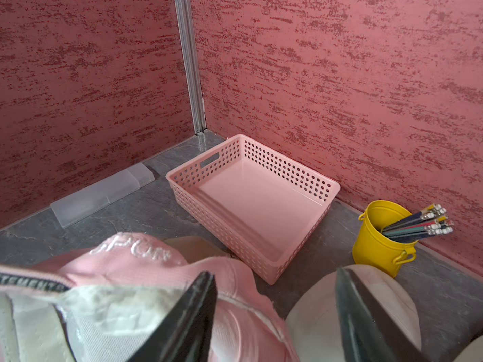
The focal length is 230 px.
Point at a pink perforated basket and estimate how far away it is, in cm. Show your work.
Location: (253, 195)
Endpoints: (215, 235), (278, 152)
Size in the image = sqrt((278 - 215)**2 + (235 - 152)**2) = 104 px
Physical size ~ 26.2 cm
Depth = focal length * physical size / size in the image = 230 * 26.2 / 104 = 57.9 cm
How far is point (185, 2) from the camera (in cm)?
68.8
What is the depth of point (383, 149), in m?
0.509
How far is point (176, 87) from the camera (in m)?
0.789
